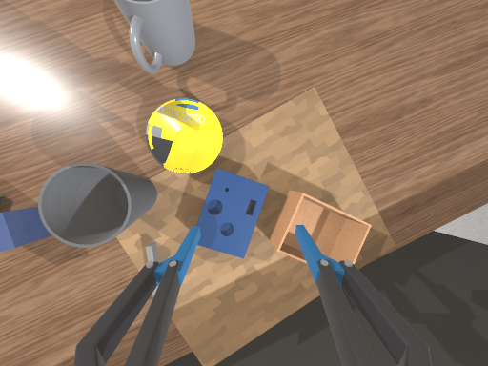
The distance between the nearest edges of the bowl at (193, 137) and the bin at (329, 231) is 132 mm.
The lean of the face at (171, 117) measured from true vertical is 51°.
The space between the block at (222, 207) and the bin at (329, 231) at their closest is 37 mm.
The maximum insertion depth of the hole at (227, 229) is 7 mm.
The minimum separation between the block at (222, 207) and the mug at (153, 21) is 152 mm.
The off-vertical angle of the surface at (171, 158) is 50°.
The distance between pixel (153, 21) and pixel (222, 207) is 237 mm.
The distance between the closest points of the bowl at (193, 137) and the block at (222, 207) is 10 mm.
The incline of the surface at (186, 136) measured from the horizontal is 0°.
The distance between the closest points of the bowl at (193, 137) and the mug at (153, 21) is 39 mm.
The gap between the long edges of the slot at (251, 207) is 10 mm.
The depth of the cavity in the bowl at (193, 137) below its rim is 26 mm.
